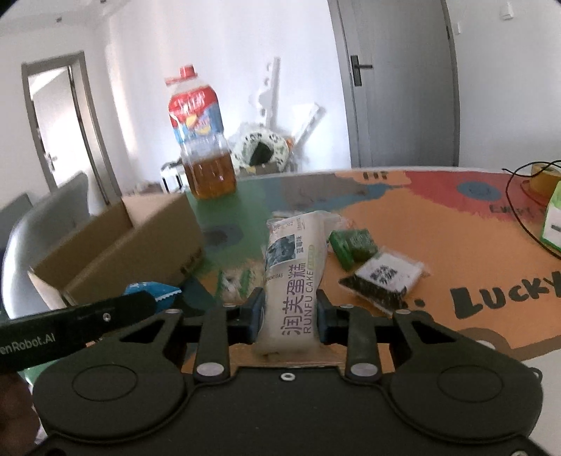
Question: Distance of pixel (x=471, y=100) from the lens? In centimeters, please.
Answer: 121.9 cm, roughly.

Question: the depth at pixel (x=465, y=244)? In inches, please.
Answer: The camera is 11.0 in from pixel (x=465, y=244).

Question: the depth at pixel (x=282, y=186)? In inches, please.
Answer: The camera is 21.2 in from pixel (x=282, y=186).

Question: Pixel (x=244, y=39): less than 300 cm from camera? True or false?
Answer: True.

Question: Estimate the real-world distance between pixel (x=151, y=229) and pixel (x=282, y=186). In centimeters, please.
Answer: Somewhere around 32.8 cm.

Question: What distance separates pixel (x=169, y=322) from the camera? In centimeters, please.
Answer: Looks like 7.9 cm.

